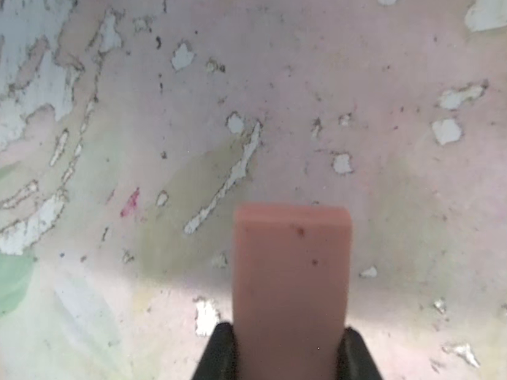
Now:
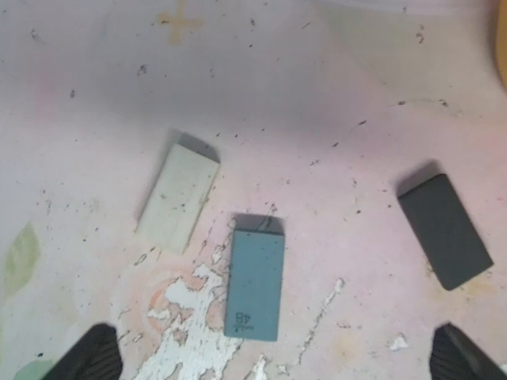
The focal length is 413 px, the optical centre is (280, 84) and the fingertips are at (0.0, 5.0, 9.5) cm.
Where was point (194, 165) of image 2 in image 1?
out of view
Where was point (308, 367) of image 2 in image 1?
[178, 16]
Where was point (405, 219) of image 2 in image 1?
out of view
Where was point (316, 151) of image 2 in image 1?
out of view
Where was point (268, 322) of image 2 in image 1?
out of view
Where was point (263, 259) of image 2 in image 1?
out of view
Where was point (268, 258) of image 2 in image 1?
out of view
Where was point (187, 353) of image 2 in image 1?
[8, 21]
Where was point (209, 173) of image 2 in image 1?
out of view
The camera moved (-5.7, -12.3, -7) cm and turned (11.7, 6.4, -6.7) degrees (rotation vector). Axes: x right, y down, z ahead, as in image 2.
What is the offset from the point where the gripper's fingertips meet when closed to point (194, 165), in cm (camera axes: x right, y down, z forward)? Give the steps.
Match in image 1: out of view, so can't triangulate
Depth ≈ 19.7 cm
Right of the camera ≈ -4.1 cm
Down from the camera ≈ 3.6 cm
From the fingertips = (right, down, depth) - fingertips = (-4.1, 3.6, 19.7) - (0.0, 5.0, 9.5) = (-4.1, -1.4, 10.2) cm
Between the fingers? no
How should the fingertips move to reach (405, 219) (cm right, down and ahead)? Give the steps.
Match in image 1: out of view, so can't triangulate
Depth ≈ 20.2 cm
Right of the camera ≈ 6.1 cm
Down from the camera ≈ 6.2 cm
From the fingertips = (right, down, depth) - fingertips = (6.1, 6.2, 20.2) - (0.0, 5.0, 9.5) = (6.1, 1.2, 10.7) cm
Between the fingers? no
